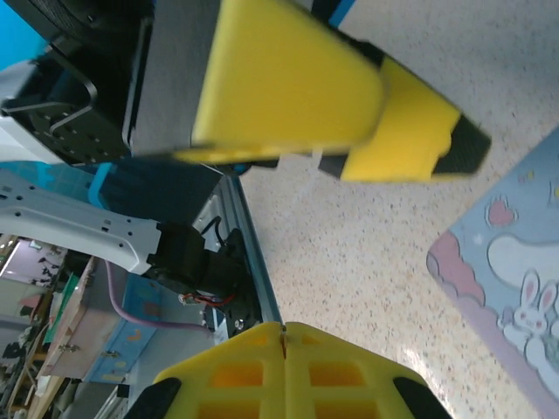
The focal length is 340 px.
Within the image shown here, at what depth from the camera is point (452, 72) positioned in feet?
1.12

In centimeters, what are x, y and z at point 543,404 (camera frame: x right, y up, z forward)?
(10.7, -7.8, 13.8)

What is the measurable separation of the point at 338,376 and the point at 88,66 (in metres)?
0.21

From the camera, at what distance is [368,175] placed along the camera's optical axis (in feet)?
0.50

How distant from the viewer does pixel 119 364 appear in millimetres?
794

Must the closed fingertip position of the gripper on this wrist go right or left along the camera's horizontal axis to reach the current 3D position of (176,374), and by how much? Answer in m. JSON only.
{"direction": "left", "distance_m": 0.021}

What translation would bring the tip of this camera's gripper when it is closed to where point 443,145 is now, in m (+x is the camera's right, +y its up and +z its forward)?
(0.059, 0.060, 0.034)

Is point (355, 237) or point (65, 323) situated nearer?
point (355, 237)

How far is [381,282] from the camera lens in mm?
320

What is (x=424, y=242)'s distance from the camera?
0.978 feet

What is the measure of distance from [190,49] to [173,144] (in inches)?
0.85

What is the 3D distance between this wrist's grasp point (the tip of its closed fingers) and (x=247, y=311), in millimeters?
397

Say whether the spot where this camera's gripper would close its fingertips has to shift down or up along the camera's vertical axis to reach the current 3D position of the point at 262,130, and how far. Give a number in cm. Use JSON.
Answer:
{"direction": "up", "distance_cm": 5.2}

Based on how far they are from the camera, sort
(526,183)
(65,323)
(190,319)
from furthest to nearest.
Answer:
(65,323), (190,319), (526,183)

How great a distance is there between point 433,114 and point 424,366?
0.678 ft

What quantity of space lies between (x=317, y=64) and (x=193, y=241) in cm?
43.5

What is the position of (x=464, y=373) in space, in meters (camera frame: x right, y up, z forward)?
(0.127, -0.111, 0.234)

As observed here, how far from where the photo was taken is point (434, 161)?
0.425ft

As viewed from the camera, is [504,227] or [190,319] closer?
[504,227]

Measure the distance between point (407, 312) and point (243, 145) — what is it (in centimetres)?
26.0

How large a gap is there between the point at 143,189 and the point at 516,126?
2.291 ft

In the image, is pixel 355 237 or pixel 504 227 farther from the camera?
pixel 355 237

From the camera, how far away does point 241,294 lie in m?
0.50

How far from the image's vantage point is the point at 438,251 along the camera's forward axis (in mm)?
201

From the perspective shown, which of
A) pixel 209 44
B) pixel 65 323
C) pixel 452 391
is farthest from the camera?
pixel 65 323

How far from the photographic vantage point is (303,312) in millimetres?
392

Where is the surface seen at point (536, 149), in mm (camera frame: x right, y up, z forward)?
(133, 33, 176)
